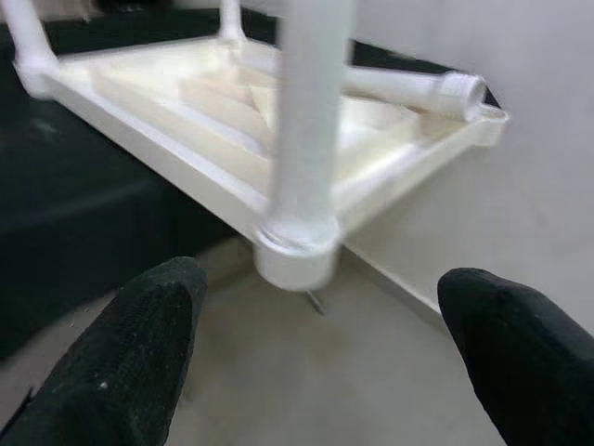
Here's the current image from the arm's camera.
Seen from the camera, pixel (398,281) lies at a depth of 105.6 centimetres.
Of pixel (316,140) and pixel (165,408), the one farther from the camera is pixel (316,140).
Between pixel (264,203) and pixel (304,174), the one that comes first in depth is pixel (304,174).
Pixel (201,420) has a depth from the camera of 81.3 centimetres.
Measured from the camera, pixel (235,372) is 88.5 centimetres away.
